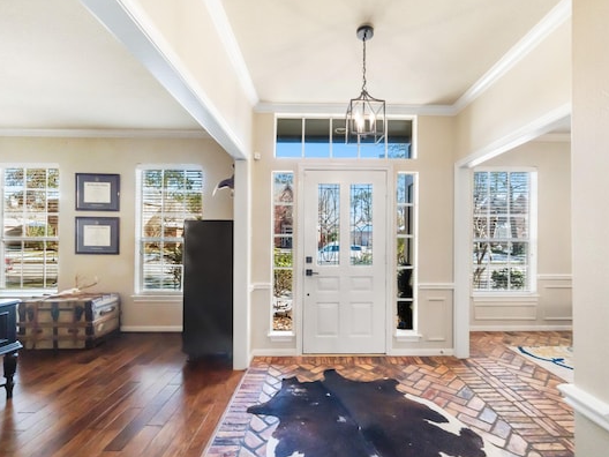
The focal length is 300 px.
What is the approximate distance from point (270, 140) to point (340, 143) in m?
0.82

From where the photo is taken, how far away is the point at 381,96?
128 inches

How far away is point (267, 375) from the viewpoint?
2991 mm

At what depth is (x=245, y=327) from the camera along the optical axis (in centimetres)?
318

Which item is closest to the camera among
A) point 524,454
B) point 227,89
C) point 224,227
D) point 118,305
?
point 524,454

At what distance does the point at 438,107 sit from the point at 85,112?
4.21m

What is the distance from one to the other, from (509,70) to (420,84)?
76cm

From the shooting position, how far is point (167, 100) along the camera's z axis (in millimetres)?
3445

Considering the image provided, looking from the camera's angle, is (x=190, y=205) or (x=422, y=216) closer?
(x=422, y=216)

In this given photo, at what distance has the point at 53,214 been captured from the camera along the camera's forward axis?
446cm

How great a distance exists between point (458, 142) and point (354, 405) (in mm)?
2979

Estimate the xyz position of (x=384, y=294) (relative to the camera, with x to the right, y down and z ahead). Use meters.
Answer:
(0.94, 0.78, 3.46)

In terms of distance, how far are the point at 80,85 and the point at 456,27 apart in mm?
3467

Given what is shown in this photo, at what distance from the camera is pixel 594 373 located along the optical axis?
3.10 ft

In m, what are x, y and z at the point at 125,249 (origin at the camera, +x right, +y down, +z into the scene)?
(-2.52, 0.31, 4.37)

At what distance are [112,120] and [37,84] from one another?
919 millimetres

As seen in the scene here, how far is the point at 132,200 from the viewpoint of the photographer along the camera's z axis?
4388mm

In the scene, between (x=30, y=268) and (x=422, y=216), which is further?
(x=30, y=268)

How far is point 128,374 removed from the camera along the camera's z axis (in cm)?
307

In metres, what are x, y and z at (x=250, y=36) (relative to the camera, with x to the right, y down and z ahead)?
(-0.40, -1.45, 2.33)

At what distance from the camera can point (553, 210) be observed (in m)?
4.39

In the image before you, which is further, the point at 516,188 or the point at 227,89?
the point at 516,188

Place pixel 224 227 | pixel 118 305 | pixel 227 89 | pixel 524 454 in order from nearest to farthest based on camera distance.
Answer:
1. pixel 524 454
2. pixel 227 89
3. pixel 224 227
4. pixel 118 305
